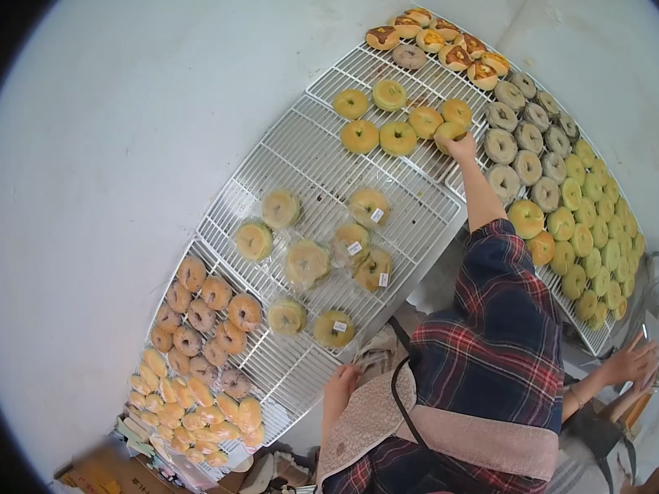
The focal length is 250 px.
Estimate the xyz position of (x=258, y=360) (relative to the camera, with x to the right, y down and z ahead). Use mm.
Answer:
(-214, 328, 669)

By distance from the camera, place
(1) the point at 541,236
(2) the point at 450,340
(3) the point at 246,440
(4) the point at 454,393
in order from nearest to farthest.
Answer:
(4) the point at 454,393 < (2) the point at 450,340 < (1) the point at 541,236 < (3) the point at 246,440

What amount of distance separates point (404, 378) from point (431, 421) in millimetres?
103

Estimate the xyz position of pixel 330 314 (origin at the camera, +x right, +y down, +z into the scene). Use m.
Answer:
(0.002, 0.165, 0.605)

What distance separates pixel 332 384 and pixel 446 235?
1.474 feet

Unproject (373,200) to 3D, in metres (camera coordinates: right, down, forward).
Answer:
(0.104, -0.112, 0.594)

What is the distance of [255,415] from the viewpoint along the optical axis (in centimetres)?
64.0

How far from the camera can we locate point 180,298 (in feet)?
2.163

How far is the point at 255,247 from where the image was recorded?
24.33 inches

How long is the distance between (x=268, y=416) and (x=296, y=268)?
0.523 m

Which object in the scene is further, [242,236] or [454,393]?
[242,236]

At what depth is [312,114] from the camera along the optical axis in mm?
650

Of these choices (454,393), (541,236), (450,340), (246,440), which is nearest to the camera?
(454,393)

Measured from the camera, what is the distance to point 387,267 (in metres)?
0.587

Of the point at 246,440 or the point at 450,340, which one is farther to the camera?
the point at 246,440

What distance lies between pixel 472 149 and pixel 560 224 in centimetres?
38.2

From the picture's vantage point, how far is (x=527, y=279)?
216mm

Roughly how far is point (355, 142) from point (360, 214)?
193mm

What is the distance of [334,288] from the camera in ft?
2.044

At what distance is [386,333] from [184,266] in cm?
59.5

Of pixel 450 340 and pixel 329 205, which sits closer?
pixel 450 340

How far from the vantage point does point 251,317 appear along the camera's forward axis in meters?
0.620

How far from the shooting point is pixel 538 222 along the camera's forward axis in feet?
1.632
